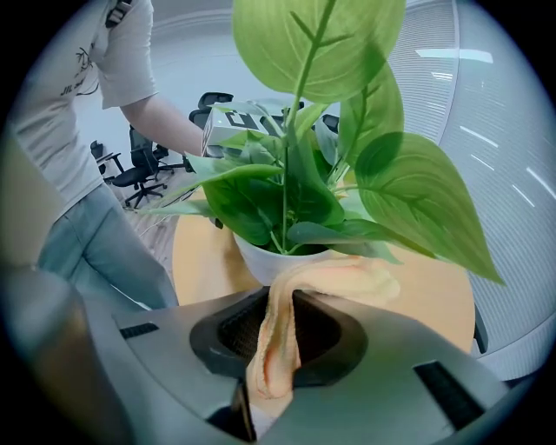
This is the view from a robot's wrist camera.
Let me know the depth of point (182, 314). 53 millimeters
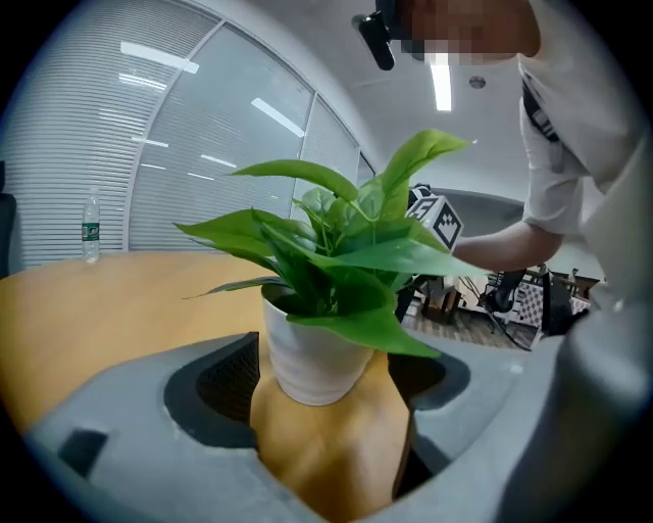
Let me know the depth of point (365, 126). 2133 millimeters
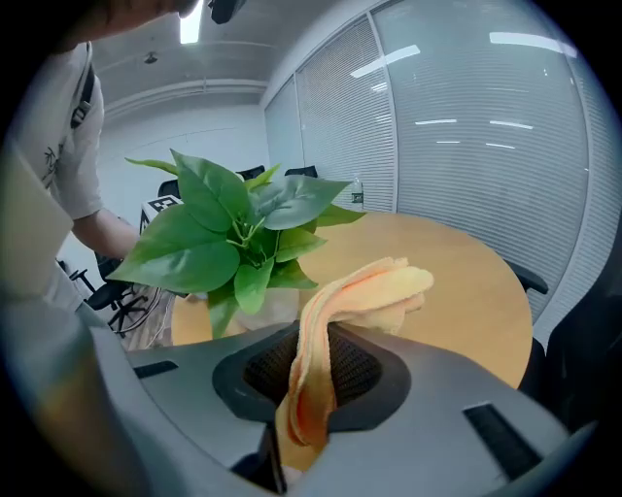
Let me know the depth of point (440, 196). 635 millimeters
